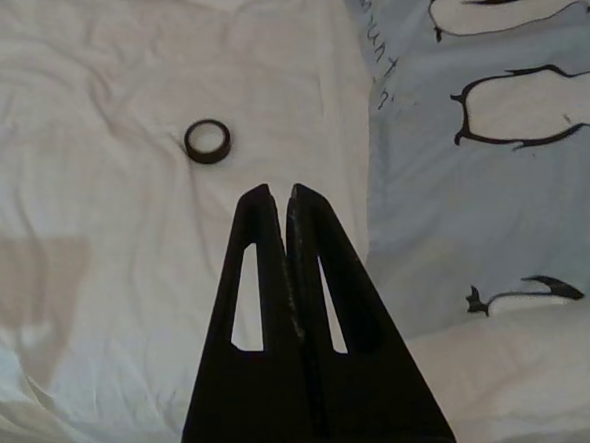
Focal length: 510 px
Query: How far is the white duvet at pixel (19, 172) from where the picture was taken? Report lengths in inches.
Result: 21.6
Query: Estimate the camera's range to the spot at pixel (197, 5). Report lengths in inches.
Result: 29.4
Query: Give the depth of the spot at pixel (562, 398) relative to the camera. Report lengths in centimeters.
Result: 42.6
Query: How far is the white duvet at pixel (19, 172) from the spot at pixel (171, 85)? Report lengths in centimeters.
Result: 21.8
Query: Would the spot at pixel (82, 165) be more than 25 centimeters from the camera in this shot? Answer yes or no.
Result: Yes.
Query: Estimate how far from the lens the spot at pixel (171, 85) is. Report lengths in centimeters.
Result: 65.0
